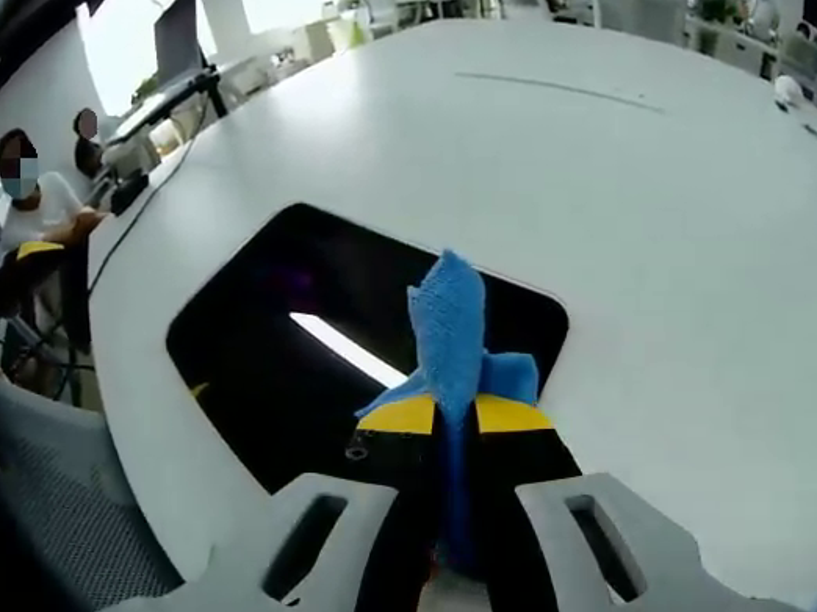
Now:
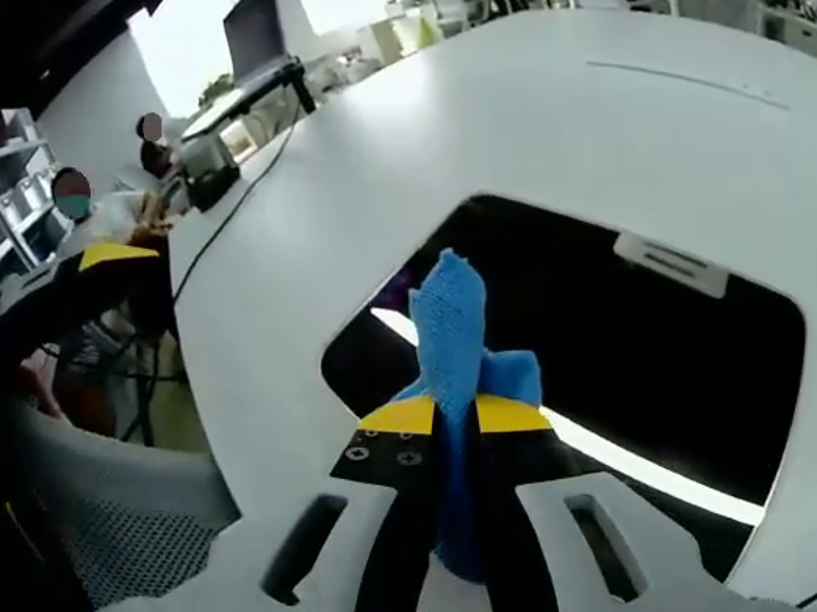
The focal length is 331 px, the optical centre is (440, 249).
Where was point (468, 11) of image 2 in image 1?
[400, 16]
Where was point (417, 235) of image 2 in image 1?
[249, 235]
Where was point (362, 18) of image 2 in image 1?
[297, 19]
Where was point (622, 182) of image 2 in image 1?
[420, 186]
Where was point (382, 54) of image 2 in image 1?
[312, 55]
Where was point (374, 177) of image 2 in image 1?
[238, 186]
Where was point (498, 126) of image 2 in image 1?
[343, 138]
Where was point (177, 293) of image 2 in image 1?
[91, 287]
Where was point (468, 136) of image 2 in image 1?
[316, 149]
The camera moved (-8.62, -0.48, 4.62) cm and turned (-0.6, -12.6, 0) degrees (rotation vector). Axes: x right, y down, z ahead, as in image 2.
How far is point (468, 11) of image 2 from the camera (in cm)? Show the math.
In image 1: (400, 16)
Lens distortion: too large to triangulate
Estimated depth ~ 287.6 cm
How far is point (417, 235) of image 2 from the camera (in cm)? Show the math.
In image 1: (249, 235)
Lens distortion: too large to triangulate
Estimated depth ~ 22.4 cm
